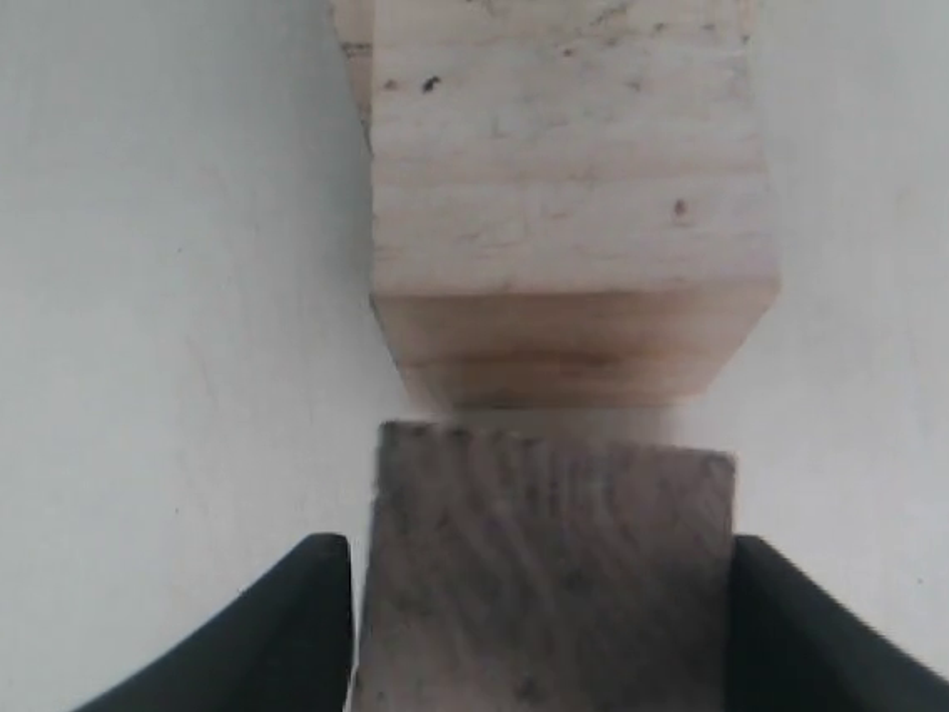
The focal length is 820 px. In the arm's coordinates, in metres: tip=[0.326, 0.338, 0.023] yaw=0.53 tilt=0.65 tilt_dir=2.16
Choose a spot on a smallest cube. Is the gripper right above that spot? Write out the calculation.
Smallest cube: pixel (542, 617)
Spot straight below the gripper: (526, 585)
Offset right in the picture ≈ 0.002 m
Offset up in the picture ≈ -0.004 m
Picture right, in the arm's axes = (cos(yaw), sin(yaw)) = (cos(0.53), sin(0.53)) = (0.863, 0.506)
Picture up, in the arm's axes = (-sin(yaw), cos(yaw)) = (-0.506, 0.863)
Move = offset right × picture right + offset up × picture up = 0.002 × (0.863, 0.506) + (-0.004) × (-0.506, 0.863) = (0.004, -0.002) m
Goal = tip + move = (0.326, 0.338) + (0.004, -0.002) = (0.330, 0.336) m
Distance to move = √(0.004² + (-0.002)²) = 0.004 m
Lined up (within 0.02 m)? 0.004 < 0.02, so yes
